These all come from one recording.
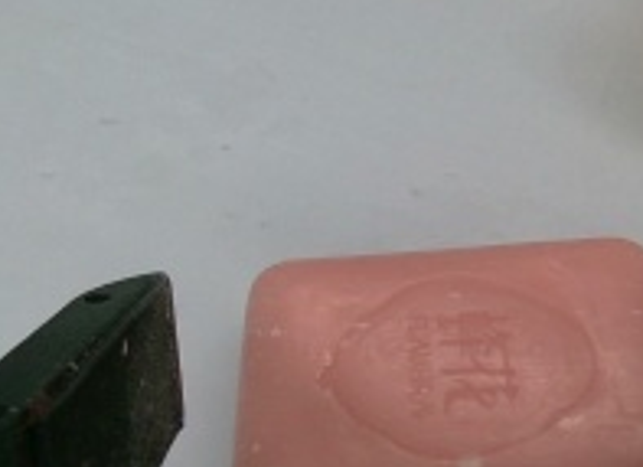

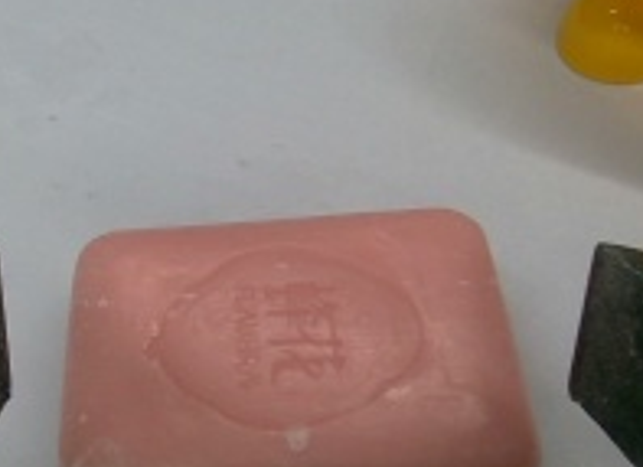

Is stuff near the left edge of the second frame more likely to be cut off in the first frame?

no

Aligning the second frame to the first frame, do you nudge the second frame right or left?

right

